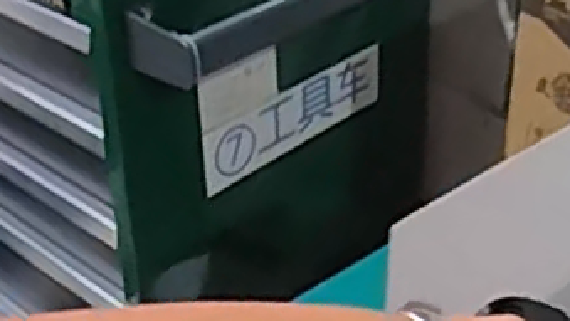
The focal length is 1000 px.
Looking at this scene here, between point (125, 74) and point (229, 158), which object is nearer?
point (125, 74)

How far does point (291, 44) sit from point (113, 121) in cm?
20.1

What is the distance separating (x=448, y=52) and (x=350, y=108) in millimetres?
168

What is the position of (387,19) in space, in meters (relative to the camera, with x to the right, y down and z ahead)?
(0.115, -0.158, 1.112)

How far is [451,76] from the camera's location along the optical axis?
4.001ft

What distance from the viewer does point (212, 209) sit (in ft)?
3.318

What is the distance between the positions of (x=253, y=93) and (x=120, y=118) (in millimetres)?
141

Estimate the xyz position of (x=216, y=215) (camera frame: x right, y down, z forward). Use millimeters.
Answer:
(-70, 56, 1019)

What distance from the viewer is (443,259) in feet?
1.463

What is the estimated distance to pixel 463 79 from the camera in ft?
3.981

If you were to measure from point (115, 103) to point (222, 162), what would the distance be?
5.40 inches

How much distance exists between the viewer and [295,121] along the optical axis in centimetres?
105.5

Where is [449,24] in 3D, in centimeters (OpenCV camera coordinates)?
(19.7, -16.3, 118.3)

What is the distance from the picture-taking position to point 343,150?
1.143 metres

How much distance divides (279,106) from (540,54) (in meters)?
0.335

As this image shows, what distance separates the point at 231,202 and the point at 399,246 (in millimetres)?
608

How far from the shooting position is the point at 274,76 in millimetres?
1001

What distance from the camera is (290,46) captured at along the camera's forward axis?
3.277 feet

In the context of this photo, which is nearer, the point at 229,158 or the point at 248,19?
the point at 248,19

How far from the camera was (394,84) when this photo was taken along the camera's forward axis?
116.9 centimetres
